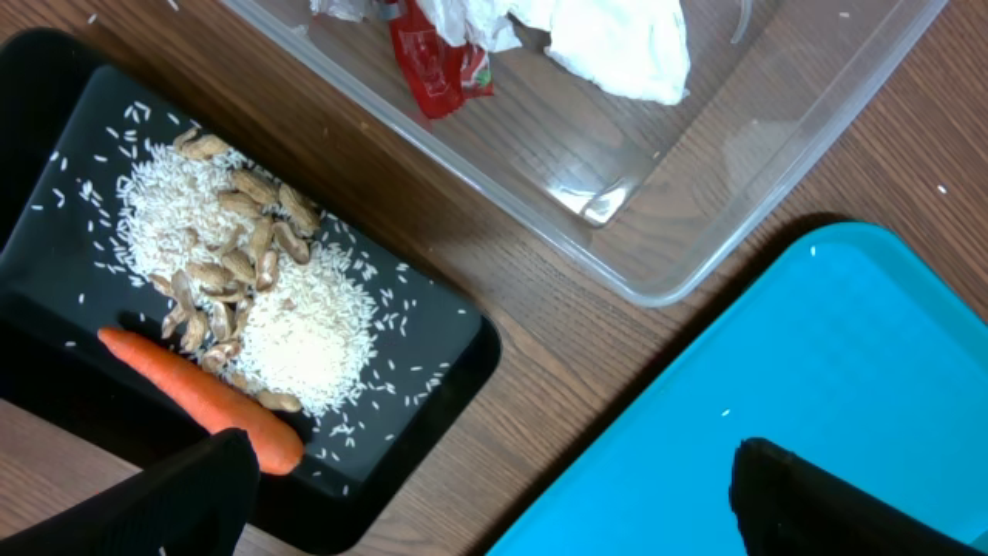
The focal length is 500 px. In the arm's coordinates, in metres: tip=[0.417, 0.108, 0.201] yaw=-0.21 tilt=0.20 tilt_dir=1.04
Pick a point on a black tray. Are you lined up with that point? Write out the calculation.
Black tray: pixel (67, 93)
Spot straight below the gripper: (471, 245)
Offset right in the image ≈ -0.208 m
Offset up in the image ≈ 0.082 m
Image right, in the arm's axes = (cos(yaw), sin(yaw)) = (cos(-0.21), sin(-0.21)) = (0.978, -0.208)
Image up, in the arm's axes = (-sin(yaw), cos(yaw)) = (0.208, 0.978)
Move = offset right × image right + offset up × image up = -0.208 × (0.978, -0.208) + 0.082 × (0.208, 0.978) = (-0.186, 0.123) m
Goal = tip + move = (0.417, 0.108) + (-0.186, 0.123) = (0.231, 0.231) m
Distance to move = √((-0.186)² + 0.123²) = 0.223 m
Lined up (within 0.02 m)? 0.223 ≥ 0.02, so no
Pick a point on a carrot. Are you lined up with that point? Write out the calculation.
Carrot: pixel (218, 406)
Spot straight below the gripper: (471, 245)
Offset right in the image ≈ -0.150 m
Offset up in the image ≈ -0.092 m
Image right, in the arm's axes = (cos(yaw), sin(yaw)) = (cos(-0.21), sin(-0.21)) = (0.978, -0.208)
Image up, in the arm's axes = (-sin(yaw), cos(yaw)) = (0.208, 0.978)
Move = offset right × image right + offset up × image up = -0.150 × (0.978, -0.208) + (-0.092) × (0.208, 0.978) = (-0.166, -0.059) m
Goal = tip + move = (0.417, 0.108) + (-0.166, -0.059) = (0.251, 0.049) m
Distance to move = √((-0.166)² + (-0.059)²) = 0.176 m
Lined up (within 0.02 m)? 0.176 ≥ 0.02, so no
